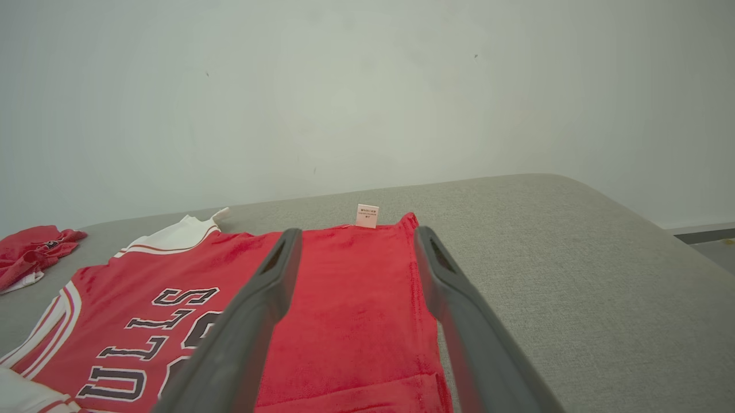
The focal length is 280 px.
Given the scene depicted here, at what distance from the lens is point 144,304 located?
290 millimetres

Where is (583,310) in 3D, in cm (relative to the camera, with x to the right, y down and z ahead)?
(17.8, 6.8, 22.7)

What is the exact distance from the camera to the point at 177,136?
65.4 centimetres

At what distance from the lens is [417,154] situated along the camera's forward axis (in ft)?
2.147

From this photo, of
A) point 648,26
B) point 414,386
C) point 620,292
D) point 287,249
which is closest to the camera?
point 287,249

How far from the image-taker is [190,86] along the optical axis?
60.5 cm

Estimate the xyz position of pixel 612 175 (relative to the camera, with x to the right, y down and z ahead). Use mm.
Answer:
(585, -126, 654)

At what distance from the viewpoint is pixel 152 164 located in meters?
0.687

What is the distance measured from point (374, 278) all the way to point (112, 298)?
0.295 m

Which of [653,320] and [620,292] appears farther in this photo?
[620,292]

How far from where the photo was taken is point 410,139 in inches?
25.17

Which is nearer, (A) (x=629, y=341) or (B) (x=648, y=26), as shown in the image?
(A) (x=629, y=341)

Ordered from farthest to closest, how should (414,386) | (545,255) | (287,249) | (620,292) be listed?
(545,255)
(620,292)
(414,386)
(287,249)

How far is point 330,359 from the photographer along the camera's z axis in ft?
0.710

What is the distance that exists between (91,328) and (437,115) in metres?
0.655

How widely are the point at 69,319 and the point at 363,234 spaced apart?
333mm

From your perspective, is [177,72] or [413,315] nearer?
[413,315]

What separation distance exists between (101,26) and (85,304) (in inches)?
24.68

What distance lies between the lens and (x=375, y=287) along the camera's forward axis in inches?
10.84

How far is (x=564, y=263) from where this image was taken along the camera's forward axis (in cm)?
27.5

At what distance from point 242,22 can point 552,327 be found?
71.4cm

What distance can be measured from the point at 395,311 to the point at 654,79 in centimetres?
76.4

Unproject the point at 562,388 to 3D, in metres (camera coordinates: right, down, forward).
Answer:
(0.130, 0.108, 0.183)
